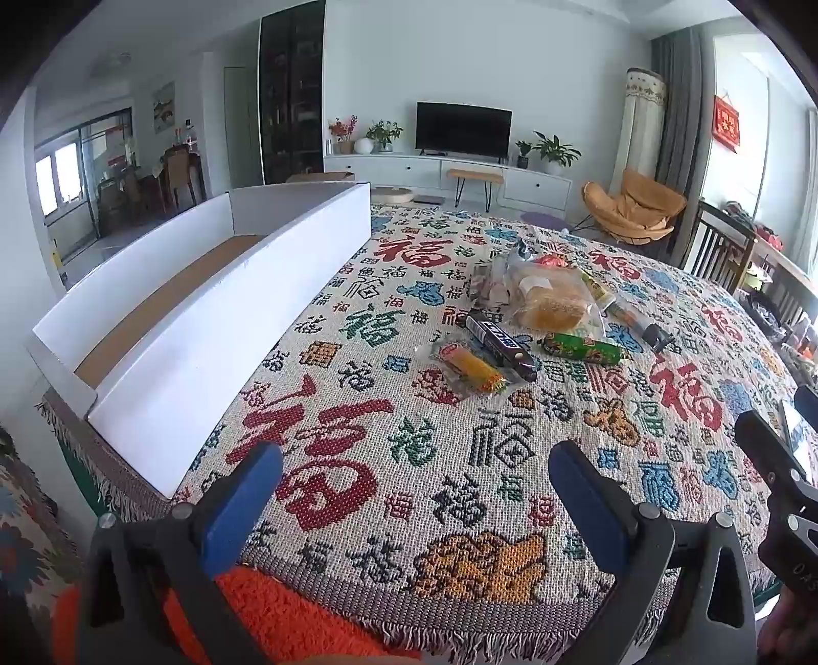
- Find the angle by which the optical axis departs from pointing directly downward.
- 52 deg
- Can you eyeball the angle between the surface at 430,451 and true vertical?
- 90 deg
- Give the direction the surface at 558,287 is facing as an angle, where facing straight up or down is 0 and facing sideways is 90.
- 8 deg
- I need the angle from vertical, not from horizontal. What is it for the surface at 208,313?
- 1 deg
